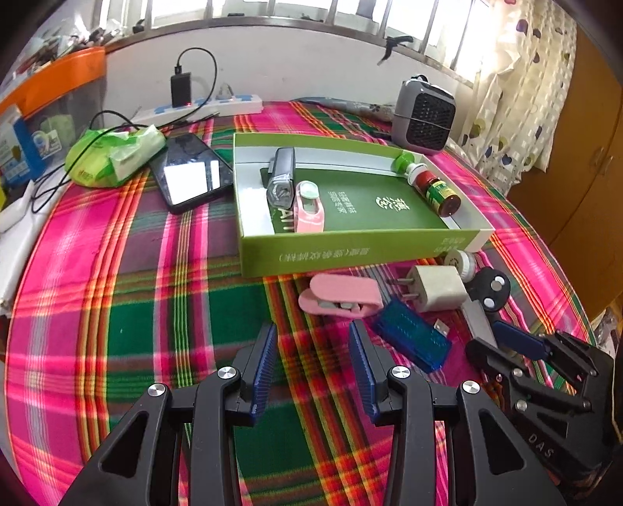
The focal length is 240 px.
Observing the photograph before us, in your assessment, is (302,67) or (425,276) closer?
(425,276)

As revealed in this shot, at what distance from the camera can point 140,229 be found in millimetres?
162

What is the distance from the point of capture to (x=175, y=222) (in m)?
0.174

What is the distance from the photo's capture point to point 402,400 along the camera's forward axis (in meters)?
0.067

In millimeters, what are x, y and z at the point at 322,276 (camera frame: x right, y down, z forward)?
(7, 7, 133)

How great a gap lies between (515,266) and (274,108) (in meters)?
0.497

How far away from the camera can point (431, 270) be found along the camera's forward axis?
0.157m

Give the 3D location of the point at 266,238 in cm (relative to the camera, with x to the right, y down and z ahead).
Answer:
(-2.2, -1.3, 11.9)

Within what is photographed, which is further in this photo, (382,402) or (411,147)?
(411,147)

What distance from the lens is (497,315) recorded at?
16.3 centimetres

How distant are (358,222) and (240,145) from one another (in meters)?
0.135

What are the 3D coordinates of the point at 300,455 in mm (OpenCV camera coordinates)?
(-5, 94, 91)

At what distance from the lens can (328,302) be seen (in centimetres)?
12.6

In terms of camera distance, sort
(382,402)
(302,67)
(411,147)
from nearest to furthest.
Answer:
(382,402) < (411,147) < (302,67)

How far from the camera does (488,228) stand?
0.643 feet

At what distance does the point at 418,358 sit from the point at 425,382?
0.200 ft

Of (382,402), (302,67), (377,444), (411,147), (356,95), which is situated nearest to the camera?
(382,402)

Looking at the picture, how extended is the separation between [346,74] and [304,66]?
105 mm

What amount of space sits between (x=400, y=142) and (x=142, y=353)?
0.427 m

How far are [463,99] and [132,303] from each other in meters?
0.921

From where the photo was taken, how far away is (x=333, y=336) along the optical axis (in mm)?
136

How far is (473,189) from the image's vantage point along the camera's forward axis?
32.2 cm

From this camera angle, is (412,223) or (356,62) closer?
(412,223)
